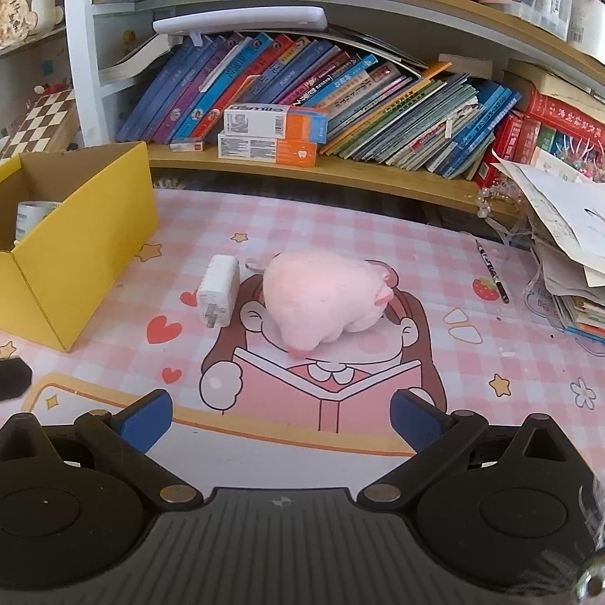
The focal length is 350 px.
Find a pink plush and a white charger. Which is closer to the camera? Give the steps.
Pink plush: at (318, 295), depth ≈ 26.2 cm
White charger: at (219, 284), depth ≈ 29.5 cm
Comparison: 26.2 < 29.5
Closer to the camera: pink plush
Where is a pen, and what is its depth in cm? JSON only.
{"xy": [494, 274], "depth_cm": 38.9}
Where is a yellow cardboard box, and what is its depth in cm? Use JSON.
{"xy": [38, 291], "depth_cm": 23.4}
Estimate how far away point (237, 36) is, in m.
0.399
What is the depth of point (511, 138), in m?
0.406
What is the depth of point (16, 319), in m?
0.263
